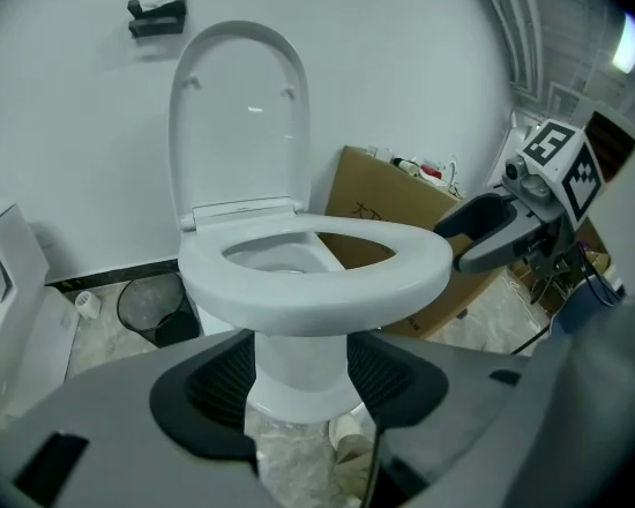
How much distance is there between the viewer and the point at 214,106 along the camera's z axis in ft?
0.995

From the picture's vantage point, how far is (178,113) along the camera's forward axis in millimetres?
258

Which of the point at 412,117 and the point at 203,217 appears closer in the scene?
the point at 203,217

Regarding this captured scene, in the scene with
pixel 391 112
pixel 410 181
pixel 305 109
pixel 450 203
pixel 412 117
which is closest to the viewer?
pixel 305 109

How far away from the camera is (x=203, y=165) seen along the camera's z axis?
0.364 meters

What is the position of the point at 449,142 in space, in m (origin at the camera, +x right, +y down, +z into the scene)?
(1.168, -0.941, 1.168)

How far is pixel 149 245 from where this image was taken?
0.611 meters

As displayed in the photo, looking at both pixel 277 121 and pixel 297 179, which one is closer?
pixel 277 121

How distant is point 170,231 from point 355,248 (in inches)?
35.27

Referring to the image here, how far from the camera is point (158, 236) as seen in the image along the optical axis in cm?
61.4

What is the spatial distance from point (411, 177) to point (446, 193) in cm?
13.7

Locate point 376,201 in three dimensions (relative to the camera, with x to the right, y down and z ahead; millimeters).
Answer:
(256, -222, 714)

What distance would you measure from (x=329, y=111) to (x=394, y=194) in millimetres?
471

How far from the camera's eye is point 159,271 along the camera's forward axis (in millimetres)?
718

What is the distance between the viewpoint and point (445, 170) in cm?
102.3

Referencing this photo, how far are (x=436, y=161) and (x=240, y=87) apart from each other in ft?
4.994

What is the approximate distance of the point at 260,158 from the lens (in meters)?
0.447

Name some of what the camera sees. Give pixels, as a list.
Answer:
- seat (314, 291)
